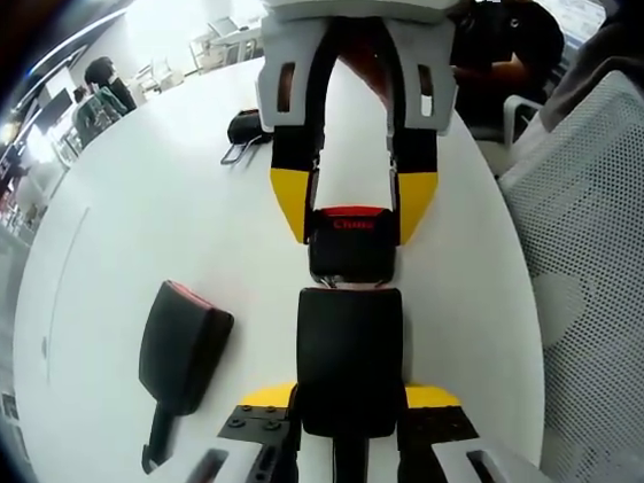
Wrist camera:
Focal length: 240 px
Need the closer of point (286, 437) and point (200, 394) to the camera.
Depth-wise, of point (286, 437) and point (200, 394), the nearer is point (286, 437).

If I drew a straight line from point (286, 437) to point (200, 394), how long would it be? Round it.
Point (286, 437) and point (200, 394) sit about 10 centimetres from each other.

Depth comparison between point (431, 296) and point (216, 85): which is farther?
Comparing point (216, 85) and point (431, 296), the more distant object is point (216, 85).

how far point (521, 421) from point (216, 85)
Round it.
Straight-line distance, point (521, 421) to point (216, 85): 60 centimetres.

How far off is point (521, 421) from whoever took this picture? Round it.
As far as I can tell, point (521, 421) is 8 centimetres from the camera.

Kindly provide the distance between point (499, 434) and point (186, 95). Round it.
The distance separating point (499, 434) and point (186, 95) is roughly 64 centimetres.

